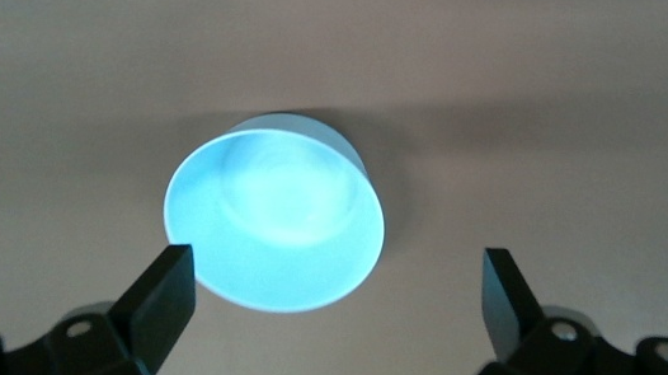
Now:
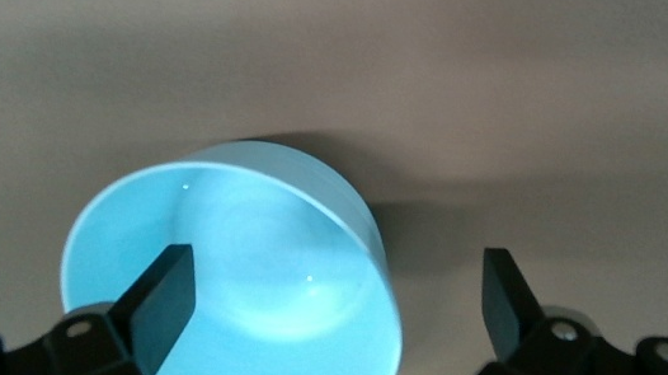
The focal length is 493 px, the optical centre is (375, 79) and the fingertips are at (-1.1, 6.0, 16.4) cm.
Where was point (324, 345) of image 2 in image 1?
[328, 246]
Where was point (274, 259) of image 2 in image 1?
[294, 191]
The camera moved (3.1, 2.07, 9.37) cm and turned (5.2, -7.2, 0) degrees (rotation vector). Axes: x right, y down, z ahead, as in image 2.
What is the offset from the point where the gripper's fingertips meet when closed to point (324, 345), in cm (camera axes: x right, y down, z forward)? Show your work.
In image 1: (328, 246)
Lens distortion: small
With the camera's turn undone = (328, 246) rotated by (-5.2, 7.2, 0) degrees = (390, 297)
Shift in x = 390 - 324 = 66 px
Pixels from centre = 390 - 375 = 15 px
Depth = (focal length * move right - pixels from centre * move ahead) / shift = (493 * 3.1 - 15 * 9.37) / 66 = (1528.3 - 140.55) / 66 = 1387.75 / 66 = 21.0 cm
Right of the camera = (x - centre x) * depth / focal length = (324 - 375) * 21.0 / 493 = -2.2 cm
Down from the camera = (y - centre y) * depth / focal length = (345 - 79) * 21.0 / 493 = 11.3 cm
Offset = (right, down, depth) - fingertips = (-2.2, 11.3, 21.0) - (-1.1, 6.0, 16.4) = (-1.1, 5.3, 4.6) cm
Would closing now pinch that exact spot? no
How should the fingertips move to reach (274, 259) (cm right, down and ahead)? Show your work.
In image 1: (294, 191)
Lens distortion: small
With the camera's turn undone = (294, 191) rotated by (-5.2, 7.2, 0) degrees = (355, 237)
Shift in x = 355 - 274 = 81 px
Pixels from centre = 355 - 375 = -20 px
Depth = (focal length * move right - pixels from centre * move ahead) / shift = (493 * 3.1 - (-20) * 9.37) / 81 = (1528.3 - (-187.4)) / 81 = 1715.7 / 81 = 21.2 cm
Right of the camera = (x - centre x) * depth / focal length = (274 - 375) * 21.2 / 493 = -4.3 cm
Down from the camera = (y - centre y) * depth / focal length = (259 - 79) * 21.2 / 493 = 7.7 cm
Offset = (right, down, depth) - fingertips = (-4.3, 7.7, 21.2) - (-1.1, 6.0, 16.4) = (-3.2, 1.7, 4.8) cm
Would closing now pinch that exact spot? no
